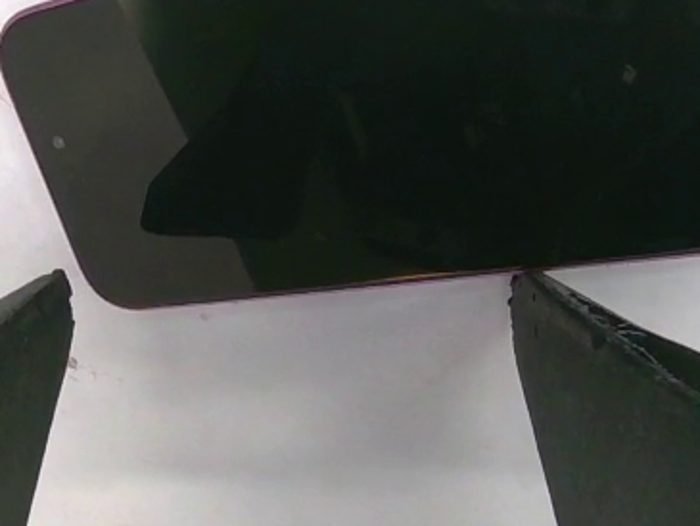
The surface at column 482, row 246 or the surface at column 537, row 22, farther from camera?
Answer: surface at column 482, row 246
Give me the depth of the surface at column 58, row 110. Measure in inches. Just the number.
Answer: 6.4
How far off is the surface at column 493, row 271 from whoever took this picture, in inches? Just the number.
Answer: 6.1
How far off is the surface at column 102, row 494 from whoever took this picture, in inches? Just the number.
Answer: 8.8
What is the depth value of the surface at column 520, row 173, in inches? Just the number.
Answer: 5.7
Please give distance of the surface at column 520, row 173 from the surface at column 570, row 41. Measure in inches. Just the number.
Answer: 1.0
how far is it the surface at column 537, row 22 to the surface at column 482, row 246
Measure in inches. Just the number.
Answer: 1.8
